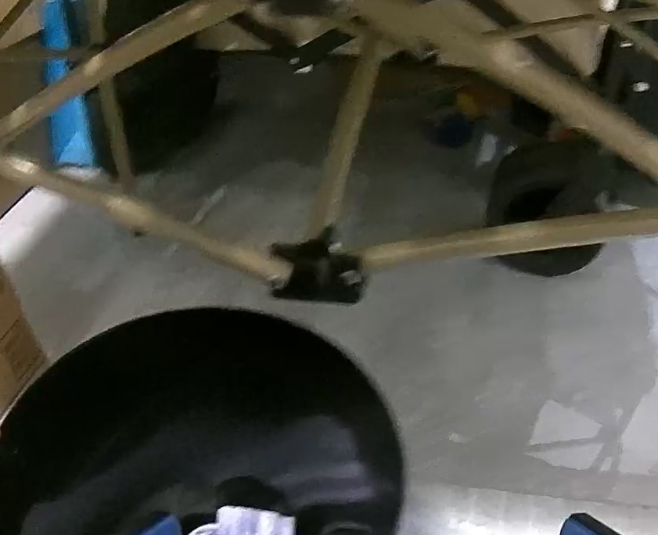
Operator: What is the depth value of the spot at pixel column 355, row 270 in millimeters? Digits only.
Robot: 291
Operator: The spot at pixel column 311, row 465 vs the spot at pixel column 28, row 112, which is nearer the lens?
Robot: spot at pixel column 28, row 112
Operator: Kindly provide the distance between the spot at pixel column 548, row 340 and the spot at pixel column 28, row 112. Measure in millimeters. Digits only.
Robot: 618
